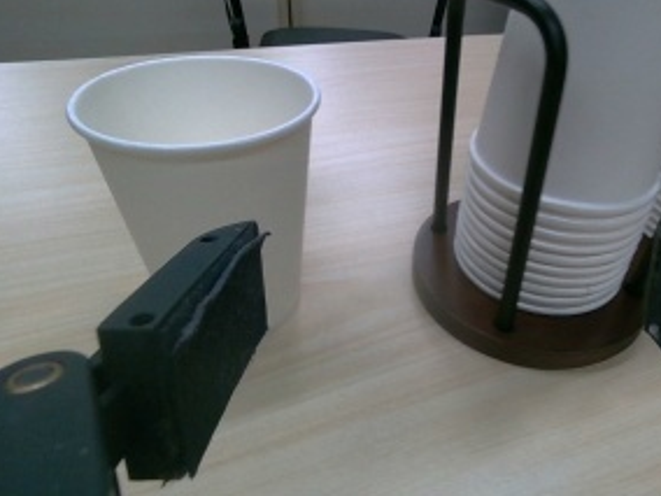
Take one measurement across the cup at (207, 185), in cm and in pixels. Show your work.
Real size ≈ 6.1 cm
Endpoints: (103, 175), (304, 196)
Size in pixels = √((304 - 103)² + (196 - 175)²) = 202 px
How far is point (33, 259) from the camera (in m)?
0.226
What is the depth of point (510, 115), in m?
0.175
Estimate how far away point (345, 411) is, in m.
0.176
